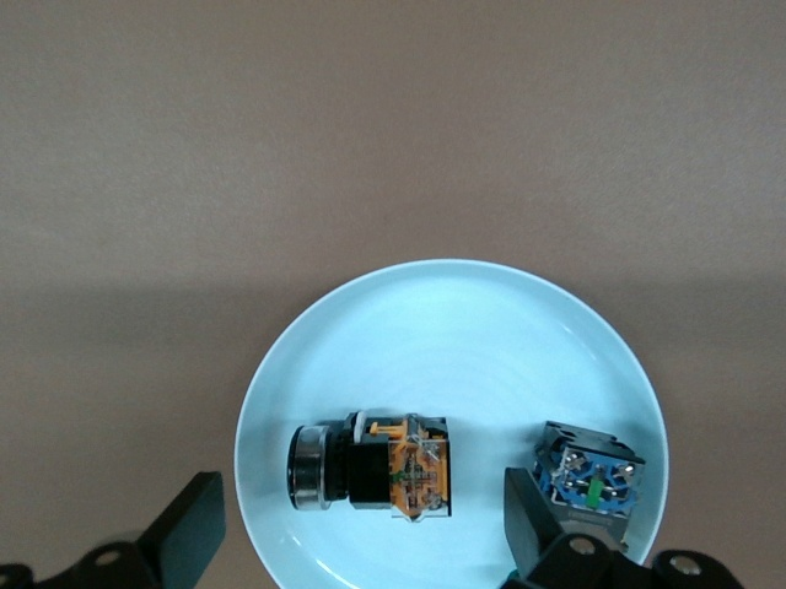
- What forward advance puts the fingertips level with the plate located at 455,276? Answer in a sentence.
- For the fingertips to be even with the plate located at 455,276, the arm must advance 0.040 m.
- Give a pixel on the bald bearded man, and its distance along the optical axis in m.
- I can't see the bald bearded man here.
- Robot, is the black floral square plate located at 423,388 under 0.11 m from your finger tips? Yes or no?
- There isn't a black floral square plate in this view.
